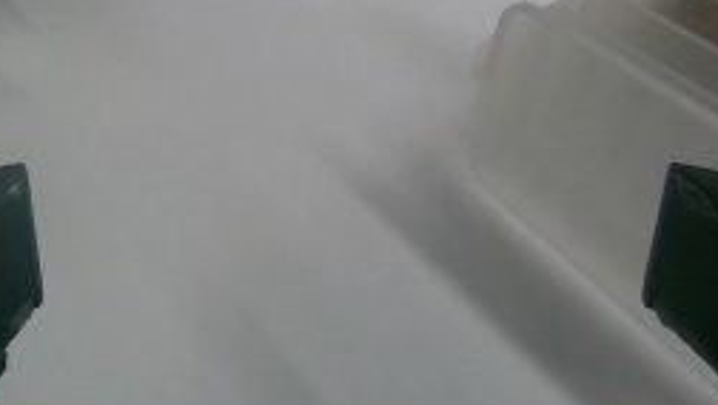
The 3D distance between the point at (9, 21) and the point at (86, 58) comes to 5 cm.
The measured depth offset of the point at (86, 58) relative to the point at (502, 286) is 5 cm.
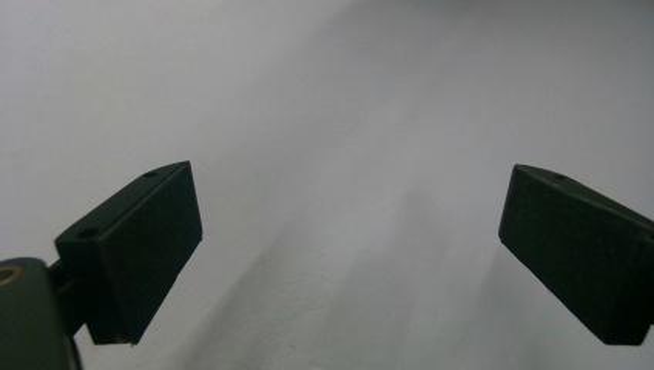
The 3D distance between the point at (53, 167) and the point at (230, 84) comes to 9 cm.
